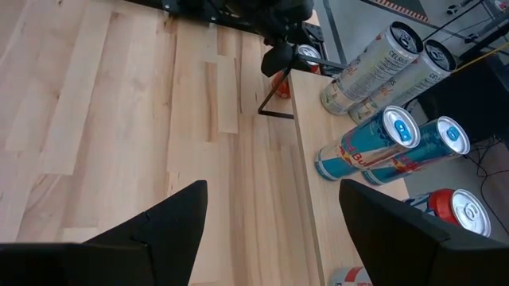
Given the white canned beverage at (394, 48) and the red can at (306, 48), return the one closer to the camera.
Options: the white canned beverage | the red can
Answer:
the white canned beverage
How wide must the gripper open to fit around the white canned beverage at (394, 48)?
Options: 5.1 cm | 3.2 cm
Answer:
5.1 cm
